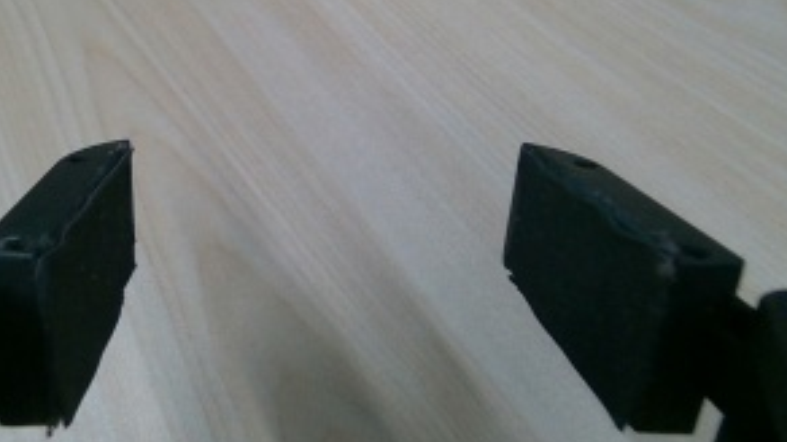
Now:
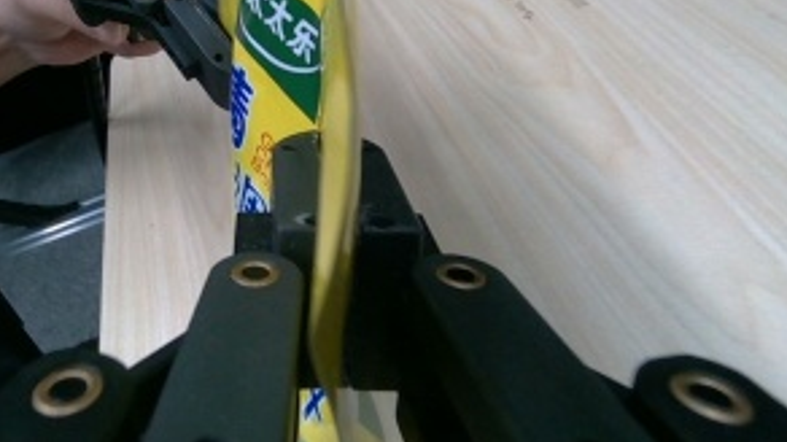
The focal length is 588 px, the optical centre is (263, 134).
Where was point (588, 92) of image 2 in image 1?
out of view
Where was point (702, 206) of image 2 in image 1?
out of view
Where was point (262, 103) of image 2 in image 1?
moved
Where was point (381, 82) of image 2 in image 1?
out of view
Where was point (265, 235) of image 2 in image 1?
on the gripper
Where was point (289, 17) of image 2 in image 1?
out of view
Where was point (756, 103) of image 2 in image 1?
out of view
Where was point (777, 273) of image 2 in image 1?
out of view
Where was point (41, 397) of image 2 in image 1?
on the gripper
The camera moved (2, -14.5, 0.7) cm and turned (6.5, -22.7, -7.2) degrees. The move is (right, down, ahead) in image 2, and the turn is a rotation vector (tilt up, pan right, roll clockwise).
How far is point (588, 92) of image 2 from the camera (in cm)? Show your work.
In image 1: out of view, so can't triangulate
Depth by eye ≈ 27.5 cm
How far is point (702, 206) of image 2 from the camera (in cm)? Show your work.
In image 1: out of view, so can't triangulate
Depth by eye ≈ 22.0 cm
